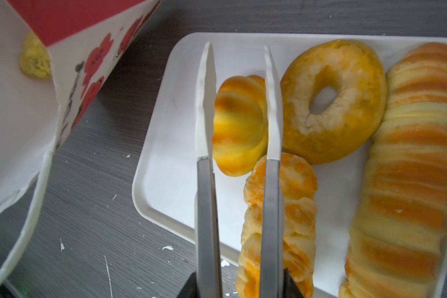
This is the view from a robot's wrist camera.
1. How far must the end effector move forward until its tips are level with the white tray at (167,179)?
~15.5 centimetres
2. How far apart sideways are the gripper tips and the white tray at (167,179), and in what direction?
8.9 centimetres to the left
3. Tell me the along-axis distance from the gripper's tips to the fake bread at (352,81).
~10.0 centimetres
4. What move in the plane perpendicular to the gripper's axis makes the tool tip face the fake bread at (352,81) head-on?
8.8 centimetres to the right and 7.5 centimetres up
